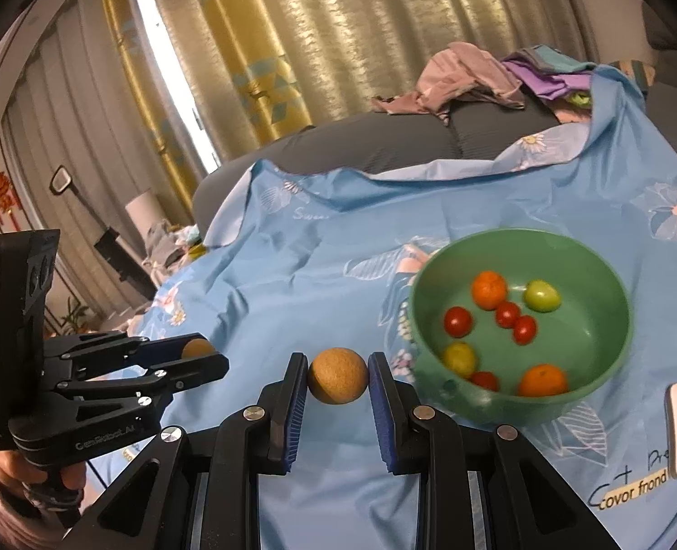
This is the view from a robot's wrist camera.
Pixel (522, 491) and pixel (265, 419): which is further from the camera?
pixel (265, 419)
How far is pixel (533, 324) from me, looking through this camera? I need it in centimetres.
22 centimetres
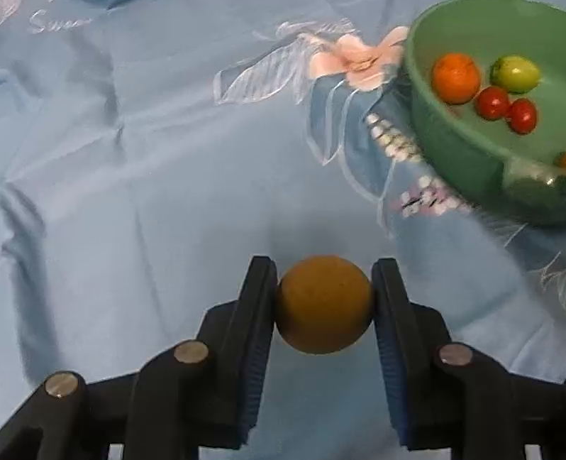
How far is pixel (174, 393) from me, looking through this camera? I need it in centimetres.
7 centimetres
